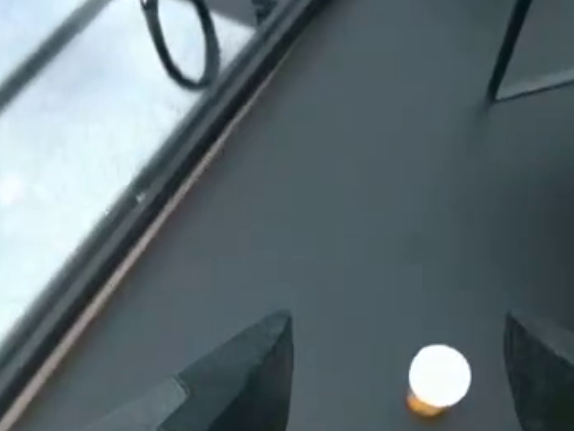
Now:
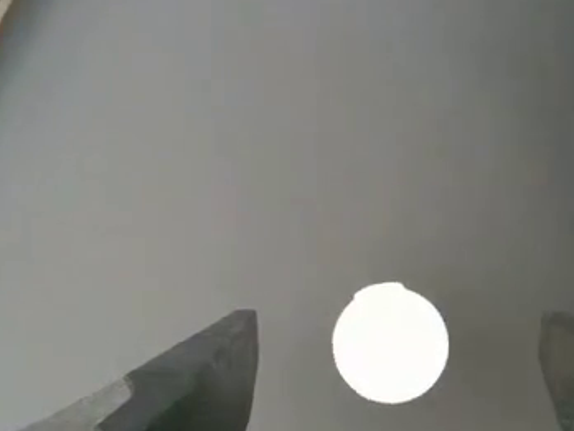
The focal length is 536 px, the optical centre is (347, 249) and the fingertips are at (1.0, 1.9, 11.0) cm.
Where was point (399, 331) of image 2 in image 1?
[445, 370]
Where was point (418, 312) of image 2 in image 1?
[455, 361]
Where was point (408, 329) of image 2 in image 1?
[447, 370]
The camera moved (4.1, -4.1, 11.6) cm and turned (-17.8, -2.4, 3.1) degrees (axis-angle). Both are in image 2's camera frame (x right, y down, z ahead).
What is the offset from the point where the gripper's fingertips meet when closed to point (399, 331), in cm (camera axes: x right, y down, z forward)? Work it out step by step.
In image 1: (445, 370)
Lens distortion: small
Without the rotation = (445, 370) rotated by (17.8, 2.4, -3.1) degrees = (468, 196)
Parallax in y = 196 - 331 = -135 px
Pixels from centre = 196 - 249 = -53 px
Depth = (focal length * move down - pixels from centre * move ahead) / parallax = (536 * (-4.1) - (-53) * 11.6) / (-135) = (-2197.6 - (-614.8)) / (-135) = -1582.8 / (-135) = 11.7 cm
Right of the camera = (x - centre x) * depth / focal length = (399 - 347) * 11.7 / 536 = 1.1 cm
Down from the camera = (y - centre y) * depth / focal length = (331 - 249) * 11.7 / 536 = 1.8 cm
Offset = (right, down, depth) - fingertips = (1.1, 1.8, 11.7) - (1.0, 1.9, 11.0) = (0.1, -0.1, 0.7) cm
Between the fingers? maybe
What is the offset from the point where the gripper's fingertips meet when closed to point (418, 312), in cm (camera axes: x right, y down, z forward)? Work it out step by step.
In image 1: (455, 361)
Lens distortion: small
Without the rotation = (455, 361) rotated by (17.8, 2.4, -3.1) degrees = (478, 186)
Parallax in y = 186 - 312 = -126 px
Pixels from centre = 186 - 249 = -63 px
Depth = (focal length * move down - pixels from centre * move ahead) / parallax = (536 * (-4.1) - (-63) * 11.6) / (-126) = (-2197.6 - (-730.8)) / (-126) = -1466.8 / (-126) = 11.6 cm
Right of the camera = (x - centre x) * depth / focal length = (418 - 347) * 11.6 / 536 = 1.5 cm
Down from the camera = (y - centre y) * depth / focal length = (312 - 249) * 11.6 / 536 = 1.4 cm
Offset = (right, down, depth) - fingertips = (1.5, 1.4, 11.6) - (1.0, 1.9, 11.0) = (0.5, -0.5, 0.6) cm
Between the fingers? maybe
